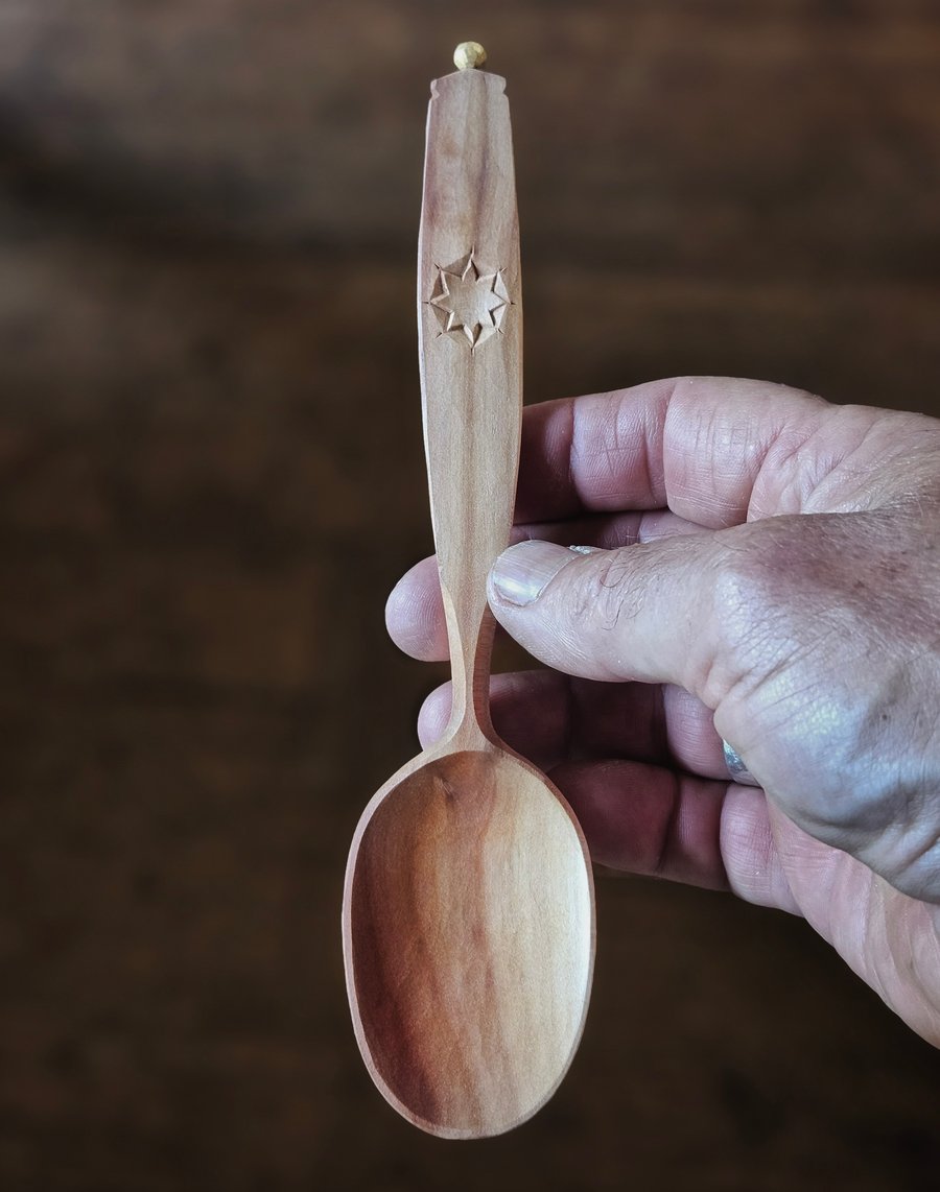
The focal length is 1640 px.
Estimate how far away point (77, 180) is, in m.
0.400
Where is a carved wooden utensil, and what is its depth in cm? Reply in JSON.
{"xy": [468, 797], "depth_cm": 28.3}
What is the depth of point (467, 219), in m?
0.274
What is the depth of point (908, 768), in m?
0.228
